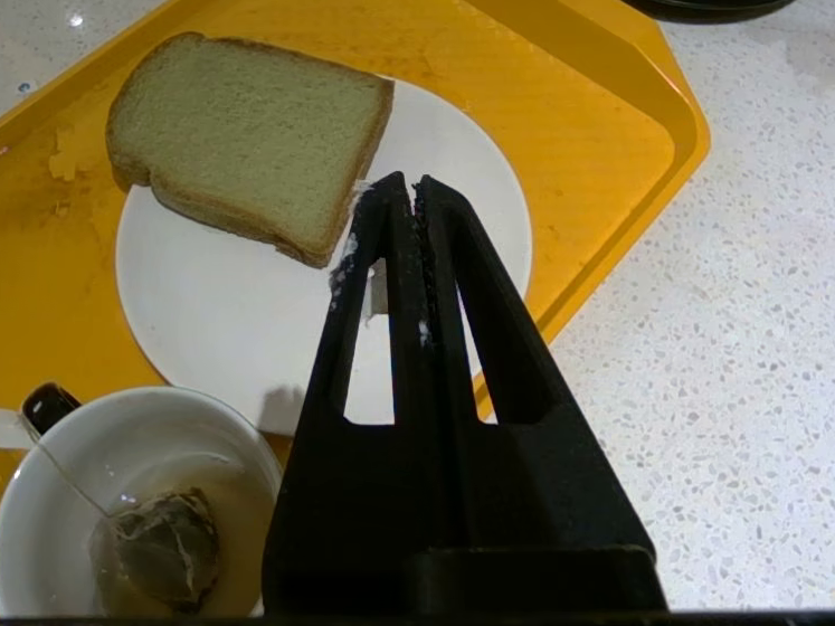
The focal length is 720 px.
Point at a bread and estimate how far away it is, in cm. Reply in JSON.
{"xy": [246, 121], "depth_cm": 37.8}
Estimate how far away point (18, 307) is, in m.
0.367
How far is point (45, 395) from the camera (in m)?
0.262
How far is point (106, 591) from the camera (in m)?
0.268
